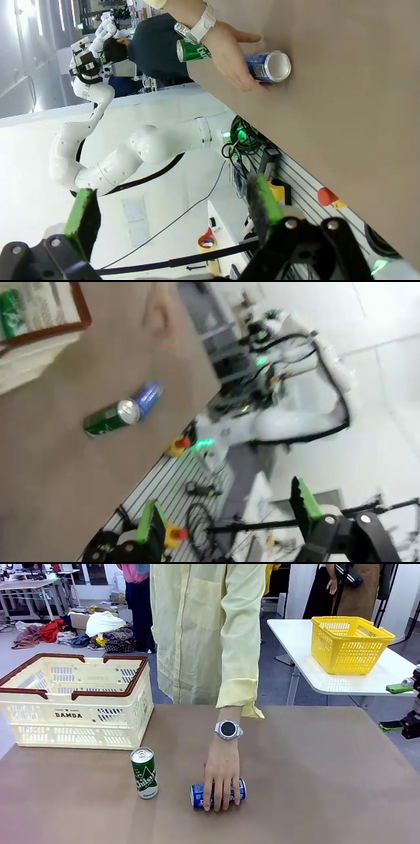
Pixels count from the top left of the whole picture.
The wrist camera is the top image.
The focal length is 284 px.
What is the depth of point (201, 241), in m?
1.253
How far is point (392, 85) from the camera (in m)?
0.253
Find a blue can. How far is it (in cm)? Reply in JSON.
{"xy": [270, 66], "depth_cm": 45.3}
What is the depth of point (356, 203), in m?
0.334
